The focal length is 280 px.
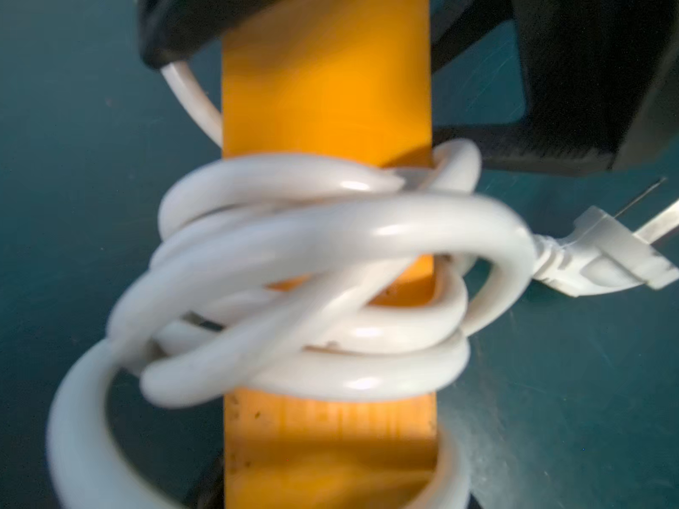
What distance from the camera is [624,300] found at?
131 mm

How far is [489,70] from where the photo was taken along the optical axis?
0.508 ft

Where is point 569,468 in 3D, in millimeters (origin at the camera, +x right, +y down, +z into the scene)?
(90, 78, 112)

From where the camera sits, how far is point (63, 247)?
0.11 meters

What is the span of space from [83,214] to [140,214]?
2.3cm

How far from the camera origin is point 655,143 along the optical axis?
68 millimetres

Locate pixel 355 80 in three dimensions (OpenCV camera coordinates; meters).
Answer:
(0.003, -0.035, 0.064)

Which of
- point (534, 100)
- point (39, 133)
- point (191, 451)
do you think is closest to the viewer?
point (534, 100)

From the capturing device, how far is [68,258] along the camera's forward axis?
0.364ft

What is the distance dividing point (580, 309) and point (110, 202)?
0.21 meters

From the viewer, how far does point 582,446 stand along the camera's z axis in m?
0.11

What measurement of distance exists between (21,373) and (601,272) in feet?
0.73

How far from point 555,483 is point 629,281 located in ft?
0.25

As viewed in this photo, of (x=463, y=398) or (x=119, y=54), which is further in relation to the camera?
(x=119, y=54)

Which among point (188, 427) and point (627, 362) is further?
point (627, 362)

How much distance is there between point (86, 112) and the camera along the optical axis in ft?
0.42

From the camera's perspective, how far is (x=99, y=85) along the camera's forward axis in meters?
0.13
